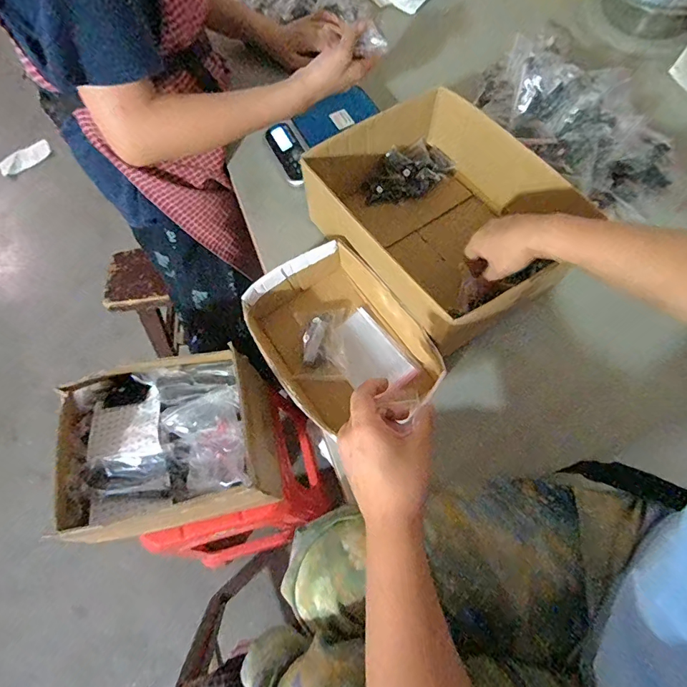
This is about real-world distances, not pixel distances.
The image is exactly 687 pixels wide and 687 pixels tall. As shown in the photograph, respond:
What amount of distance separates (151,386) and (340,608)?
0.519 meters

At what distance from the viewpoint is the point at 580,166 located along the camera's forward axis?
0.631 meters

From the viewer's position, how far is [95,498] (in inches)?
26.16

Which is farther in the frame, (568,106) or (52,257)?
(52,257)

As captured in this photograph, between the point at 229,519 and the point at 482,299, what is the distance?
2.080 ft

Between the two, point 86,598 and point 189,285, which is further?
point 86,598

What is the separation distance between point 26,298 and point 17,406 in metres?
0.482

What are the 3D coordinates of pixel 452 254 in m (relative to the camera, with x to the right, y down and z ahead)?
(0.169, -0.138, 0.656)

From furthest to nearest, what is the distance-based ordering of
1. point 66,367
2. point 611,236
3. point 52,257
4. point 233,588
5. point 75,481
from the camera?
point 52,257 → point 66,367 → point 233,588 → point 75,481 → point 611,236

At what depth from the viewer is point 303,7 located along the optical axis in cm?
85.4

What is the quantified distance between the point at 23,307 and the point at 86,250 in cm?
39.7

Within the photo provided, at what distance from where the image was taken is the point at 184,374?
76.6 centimetres

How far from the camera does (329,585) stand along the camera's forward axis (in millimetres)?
396

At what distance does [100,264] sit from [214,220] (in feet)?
5.273

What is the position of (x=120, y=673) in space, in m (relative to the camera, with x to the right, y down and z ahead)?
(-0.674, 0.997, 1.284)

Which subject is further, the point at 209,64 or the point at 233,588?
the point at 233,588

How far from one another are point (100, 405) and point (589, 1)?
4.102 ft

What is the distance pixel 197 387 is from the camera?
0.743 metres

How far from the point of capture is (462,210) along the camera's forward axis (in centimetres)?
67.0

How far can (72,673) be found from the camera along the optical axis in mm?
1293

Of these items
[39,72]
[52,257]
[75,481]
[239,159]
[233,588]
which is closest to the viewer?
[39,72]

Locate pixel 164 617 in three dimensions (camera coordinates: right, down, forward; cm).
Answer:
(-58.6, 90.1, 139.4)

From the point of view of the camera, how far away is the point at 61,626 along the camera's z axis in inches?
51.80
